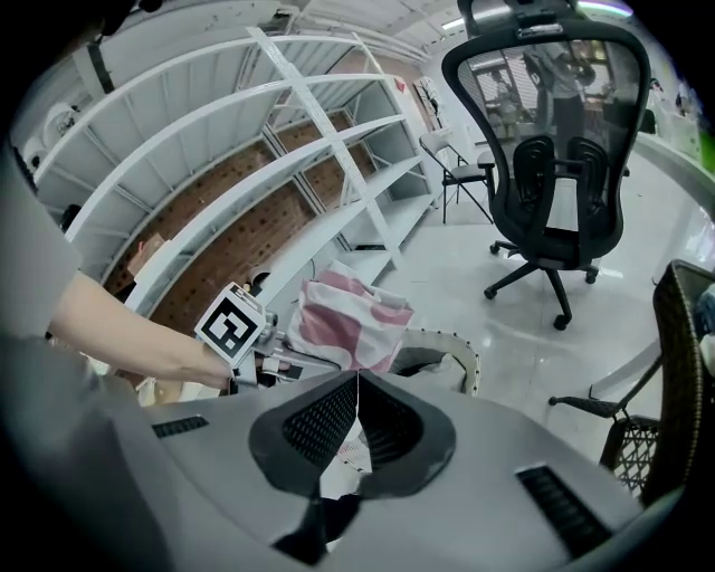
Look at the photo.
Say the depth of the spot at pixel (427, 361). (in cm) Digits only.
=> 58.4
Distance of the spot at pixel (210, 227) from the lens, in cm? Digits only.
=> 63.4
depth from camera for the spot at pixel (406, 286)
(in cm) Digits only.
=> 113.5
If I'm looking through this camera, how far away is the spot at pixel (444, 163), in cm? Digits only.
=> 190.5
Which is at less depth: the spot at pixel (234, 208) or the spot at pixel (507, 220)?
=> spot at pixel (507, 220)
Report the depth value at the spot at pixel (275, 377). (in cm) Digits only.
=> 20.6
